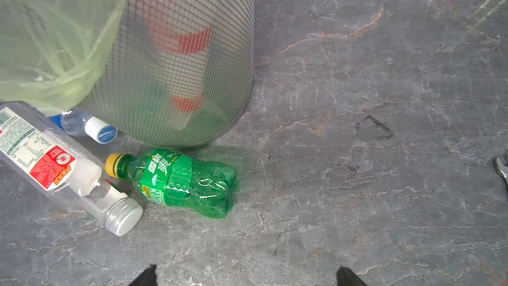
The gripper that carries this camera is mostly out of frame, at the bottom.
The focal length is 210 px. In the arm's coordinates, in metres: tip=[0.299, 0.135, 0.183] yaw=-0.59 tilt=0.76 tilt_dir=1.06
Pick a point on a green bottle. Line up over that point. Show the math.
Green bottle: pixel (184, 181)
Where the gripper would land: (259, 249)
Gap right in the picture ≈ -0.080 m
Gap up in the picture ≈ 0.069 m
Picture right, in the arm's axes = (cos(yaw), sin(yaw)) = (cos(-0.59), sin(-0.59)) = (0.831, -0.556)
Picture up, in the arm's axes = (-sin(yaw), cos(yaw)) = (0.556, 0.831)
Move = gap right · picture right + gap up · picture up = -0.080 · (0.831, -0.556) + 0.069 · (0.556, 0.831) = (-0.028, 0.102) m
New position = tip + move = (0.299, 0.135) + (-0.028, 0.102) = (0.271, 0.237) m
Distance to move = √((-0.028)² + 0.102²) = 0.106 m
Lined up to begin with (within 0.02 m)? 0.106 ≥ 0.02, so no
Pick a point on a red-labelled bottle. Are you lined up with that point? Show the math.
Red-labelled bottle: pixel (53, 166)
Where the gripper would land: (259, 249)
Gap right in the picture ≈ -0.233 m
Gap up in the picture ≈ 0.086 m
Picture right, in the arm's axes = (cos(yaw), sin(yaw)) = (cos(-0.59), sin(-0.59)) = (0.831, -0.556)
Picture up, in the arm's axes = (-sin(yaw), cos(yaw)) = (0.556, 0.831)
Move = gap right · picture right + gap up · picture up = -0.233 · (0.831, -0.556) + 0.086 · (0.556, 0.831) = (-0.146, 0.201) m
New position = tip + move = (0.299, 0.135) + (-0.146, 0.201) = (0.153, 0.336) m
Distance to move = √((-0.146)² + 0.201²) = 0.248 m
Lined up (within 0.02 m)? 0.248 ≥ 0.02, so no
